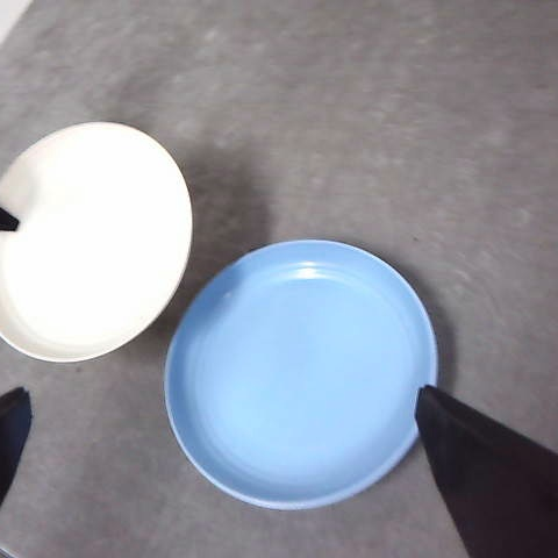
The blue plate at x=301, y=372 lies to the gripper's right.
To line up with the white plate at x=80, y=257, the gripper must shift left.
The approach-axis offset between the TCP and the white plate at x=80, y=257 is 32.4cm.
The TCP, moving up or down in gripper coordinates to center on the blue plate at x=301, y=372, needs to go 13.6cm down.
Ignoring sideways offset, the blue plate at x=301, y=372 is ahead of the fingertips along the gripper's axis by 23.6cm.
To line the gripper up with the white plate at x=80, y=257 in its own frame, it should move 12.3cm left and 7.5cm down.
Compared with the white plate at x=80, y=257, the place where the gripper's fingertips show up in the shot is lower.
